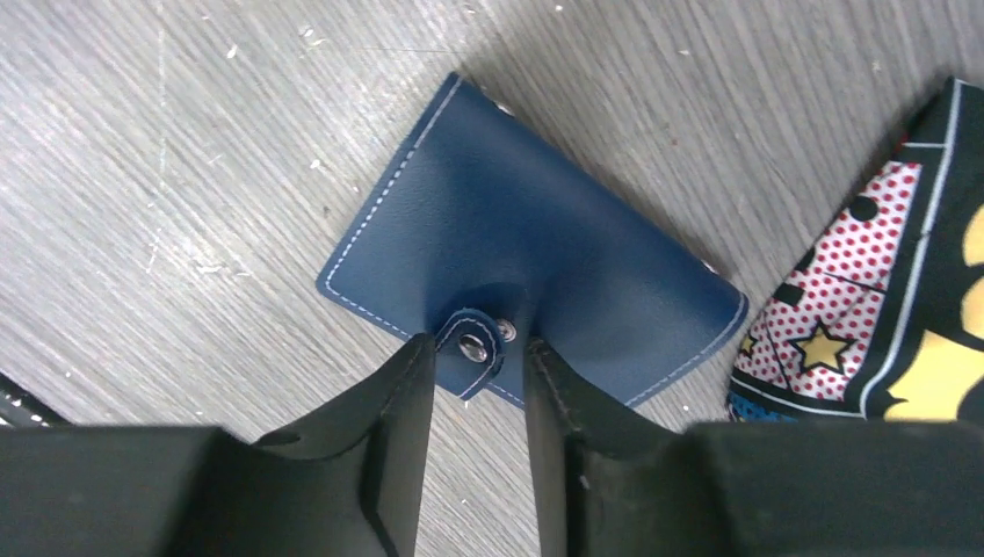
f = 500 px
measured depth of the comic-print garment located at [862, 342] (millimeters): 133
